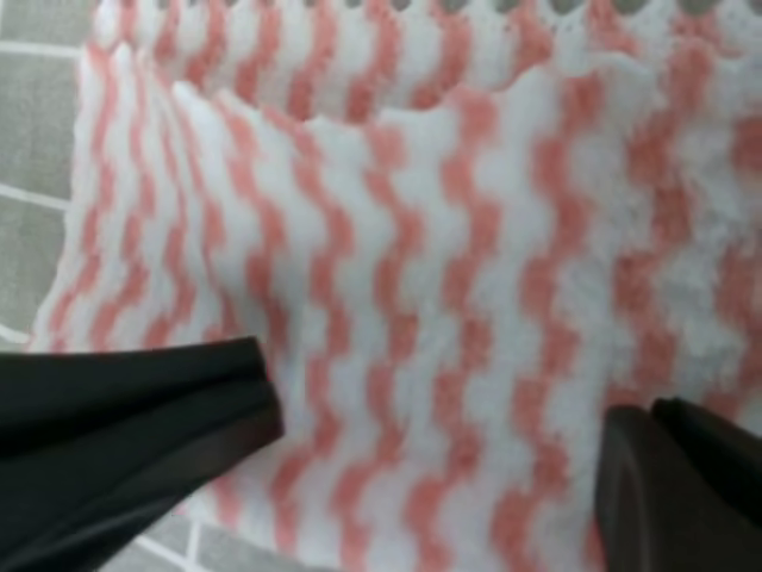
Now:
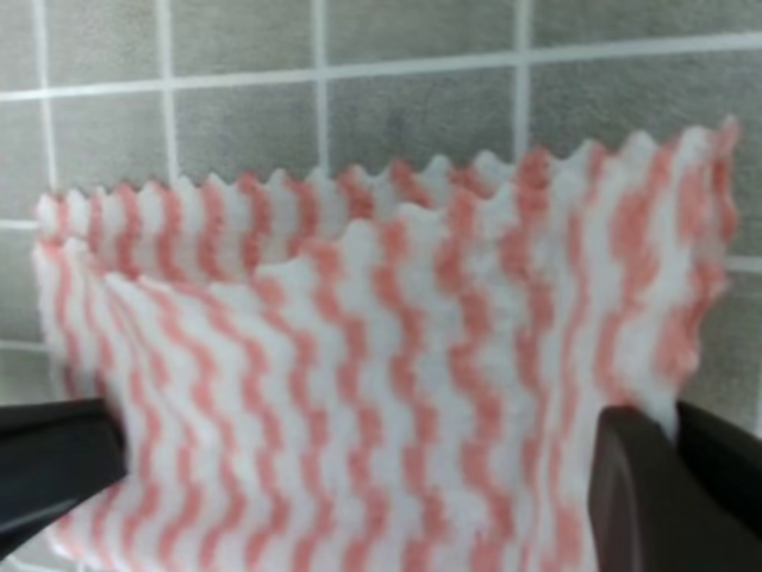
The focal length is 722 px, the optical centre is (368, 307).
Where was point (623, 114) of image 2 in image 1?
out of view
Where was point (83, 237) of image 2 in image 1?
[149, 50]
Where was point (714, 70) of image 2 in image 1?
out of view
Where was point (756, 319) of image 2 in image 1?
out of view
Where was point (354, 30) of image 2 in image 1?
out of view
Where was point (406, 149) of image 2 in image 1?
out of view
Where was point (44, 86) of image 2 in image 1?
out of view
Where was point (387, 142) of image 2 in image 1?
out of view
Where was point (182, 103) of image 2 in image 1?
out of view
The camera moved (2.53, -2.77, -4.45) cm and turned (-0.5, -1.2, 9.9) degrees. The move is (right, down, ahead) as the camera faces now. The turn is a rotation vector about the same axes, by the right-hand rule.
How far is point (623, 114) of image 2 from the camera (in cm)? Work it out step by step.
In image 1: out of view, so can't triangulate
Depth: about 14.3 cm
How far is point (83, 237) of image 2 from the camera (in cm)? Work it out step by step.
In image 1: (149, 50)
Lens distortion: small
With the camera's turn undone = (149, 50) rotated by (0.5, 1.2, -9.9) degrees = (124, 85)
Shift in y = 85 - 237 = -152 px
Pixels from centre = 85 - 307 = -222 px
Depth = (focal length * move down - pixels from centre * move ahead) / shift = (722 * (-2.77) - (-222) * (-4.45)) / (-152) = (-1999.94 - 987.9) / (-152) = -2987.84 / (-152) = 19.7 cm
